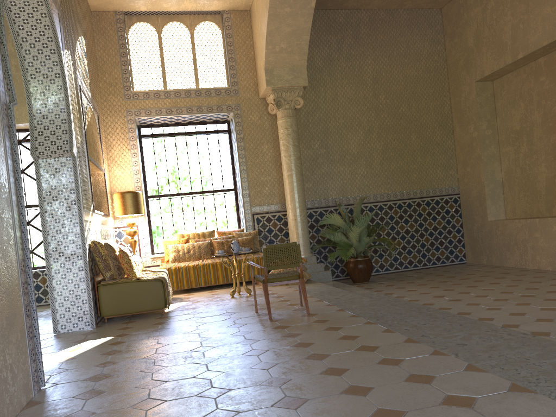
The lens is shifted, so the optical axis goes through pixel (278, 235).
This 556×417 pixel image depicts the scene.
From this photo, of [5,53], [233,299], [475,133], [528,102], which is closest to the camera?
[5,53]

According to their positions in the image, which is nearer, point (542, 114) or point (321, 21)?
point (542, 114)

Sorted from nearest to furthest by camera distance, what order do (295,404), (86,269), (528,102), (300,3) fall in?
1. (295,404)
2. (86,269)
3. (300,3)
4. (528,102)

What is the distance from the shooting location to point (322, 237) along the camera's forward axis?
14.8 meters

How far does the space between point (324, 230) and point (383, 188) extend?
271 cm

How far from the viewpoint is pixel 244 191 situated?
14258 mm

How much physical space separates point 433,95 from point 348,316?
1074cm

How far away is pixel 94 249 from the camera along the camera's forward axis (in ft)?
30.2

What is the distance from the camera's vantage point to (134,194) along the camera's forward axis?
41.2 feet

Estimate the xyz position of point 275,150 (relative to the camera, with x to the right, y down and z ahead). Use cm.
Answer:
(-9, -255, 1446)

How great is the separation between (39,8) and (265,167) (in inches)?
302

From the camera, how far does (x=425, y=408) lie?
3.66 metres

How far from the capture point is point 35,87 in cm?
837

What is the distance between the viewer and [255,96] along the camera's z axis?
14.3 metres

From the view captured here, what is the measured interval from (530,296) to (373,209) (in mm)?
6399

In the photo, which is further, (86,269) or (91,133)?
(91,133)

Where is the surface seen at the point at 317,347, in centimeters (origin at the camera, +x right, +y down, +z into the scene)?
(48, 134, 577)

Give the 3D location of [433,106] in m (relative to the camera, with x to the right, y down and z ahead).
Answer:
(5.04, -4.17, 15.57)

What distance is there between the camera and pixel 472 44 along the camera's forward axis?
14.3 m

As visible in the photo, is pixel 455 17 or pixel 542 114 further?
pixel 455 17

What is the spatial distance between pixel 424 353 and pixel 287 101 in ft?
32.8

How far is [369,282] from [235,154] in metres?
5.55

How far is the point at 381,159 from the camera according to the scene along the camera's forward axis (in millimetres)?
15179
